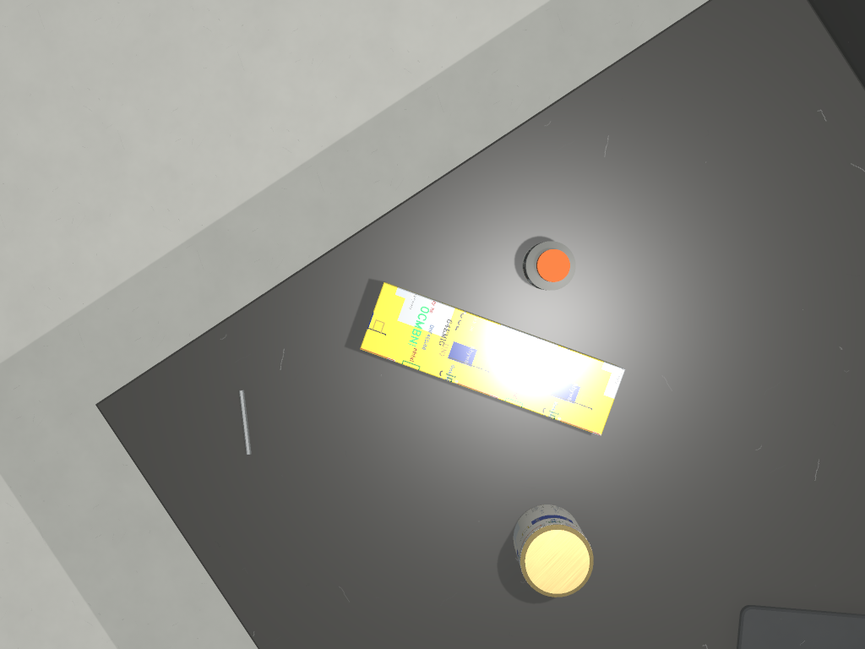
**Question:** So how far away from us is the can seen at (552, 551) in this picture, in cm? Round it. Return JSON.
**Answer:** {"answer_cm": 131}

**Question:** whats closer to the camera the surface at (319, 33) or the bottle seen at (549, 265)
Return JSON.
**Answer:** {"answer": "bottle seen at (549, 265)"}

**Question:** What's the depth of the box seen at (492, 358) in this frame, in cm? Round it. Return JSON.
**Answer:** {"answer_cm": 136}

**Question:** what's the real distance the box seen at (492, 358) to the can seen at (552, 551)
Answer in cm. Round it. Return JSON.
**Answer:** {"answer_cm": 19}

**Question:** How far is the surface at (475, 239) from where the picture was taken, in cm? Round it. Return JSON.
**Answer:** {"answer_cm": 142}

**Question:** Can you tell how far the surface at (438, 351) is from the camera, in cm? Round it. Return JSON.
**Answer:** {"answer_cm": 136}

